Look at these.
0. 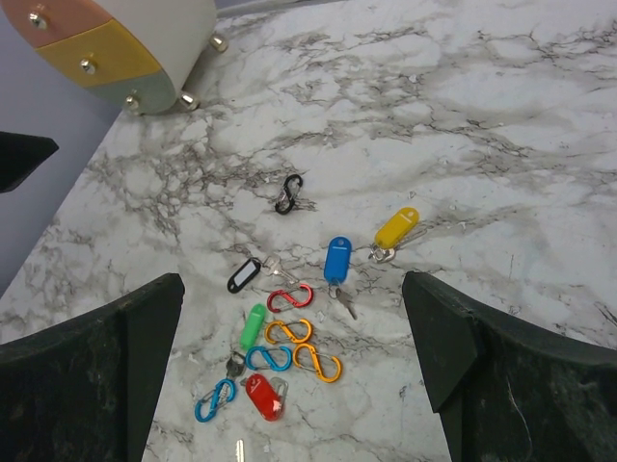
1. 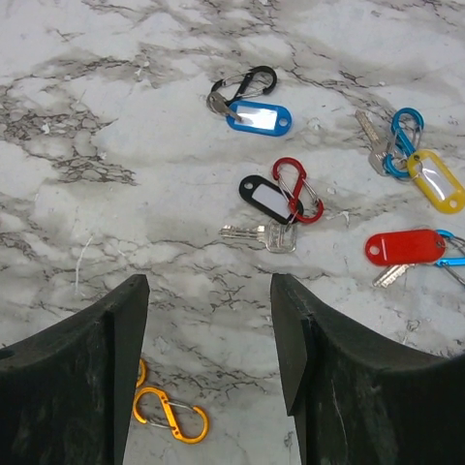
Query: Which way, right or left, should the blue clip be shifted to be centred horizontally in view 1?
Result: left
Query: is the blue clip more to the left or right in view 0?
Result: left
